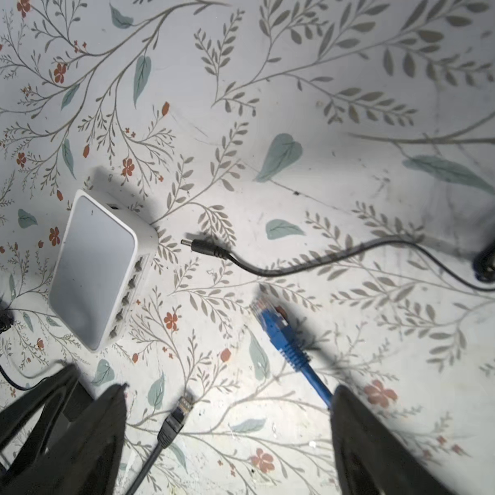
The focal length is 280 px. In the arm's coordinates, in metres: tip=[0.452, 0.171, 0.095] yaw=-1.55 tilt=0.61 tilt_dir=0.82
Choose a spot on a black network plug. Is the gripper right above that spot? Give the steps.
Black network plug: pixel (177, 418)
Spot straight below the gripper: (281, 329)
Gap right in the image ≈ -0.080 m
Gap up in the image ≈ -0.076 m
Image right, in the arm's axes = (cos(yaw), sin(yaw)) = (cos(-1.55), sin(-1.55)) = (0.021, -1.000)
Image up, in the arm's axes = (-sin(yaw), cos(yaw)) = (1.000, 0.021)
Move = gap right × image right + gap up × image up = -0.080 × (0.021, -1.000) + (-0.076) × (1.000, 0.021) = (-0.078, 0.078) m
Target = tip + move = (0.452, 0.171) + (-0.078, 0.078) = (0.374, 0.249) m
Length of the move = √((-0.078)² + 0.078²) = 0.110 m
Lined up (within 0.02 m)? 0.110 ≥ 0.02, so no
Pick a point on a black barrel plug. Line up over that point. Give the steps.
Black barrel plug: pixel (204, 248)
Spot straight below the gripper: (281, 329)
Gap right in the image ≈ -0.053 m
Gap up in the image ≈ 0.041 m
Image right, in the arm's axes = (cos(yaw), sin(yaw)) = (cos(-1.55), sin(-1.55)) = (0.021, -1.000)
Image up, in the arm's axes = (-sin(yaw), cos(yaw)) = (1.000, 0.021)
Move = gap right × image right + gap up × image up = -0.053 × (0.021, -1.000) + 0.041 × (1.000, 0.021) = (0.040, 0.054) m
Target = tip + move = (0.452, 0.171) + (0.040, 0.054) = (0.492, 0.225) m
Length of the move = √(0.040² + 0.054²) = 0.067 m
Lined up to begin with (within 0.02 m)? 0.067 ≥ 0.02, so no
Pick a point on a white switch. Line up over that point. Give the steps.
White switch: pixel (99, 265)
Spot straight below the gripper: (281, 329)
Gap right in the image ≈ -0.133 m
Gap up in the image ≈ 0.029 m
Image right, in the arm's axes = (cos(yaw), sin(yaw)) = (cos(-1.55), sin(-1.55)) = (0.021, -1.000)
Image up, in the arm's axes = (-sin(yaw), cos(yaw)) = (1.000, 0.021)
Move = gap right × image right + gap up × image up = -0.133 × (0.021, -1.000) + 0.029 × (1.000, 0.021) = (0.026, 0.134) m
Target = tip + move = (0.452, 0.171) + (0.026, 0.134) = (0.478, 0.305) m
Length of the move = √(0.026² + 0.134²) = 0.136 m
Lined up to begin with (within 0.02 m)? 0.136 ≥ 0.02, so no
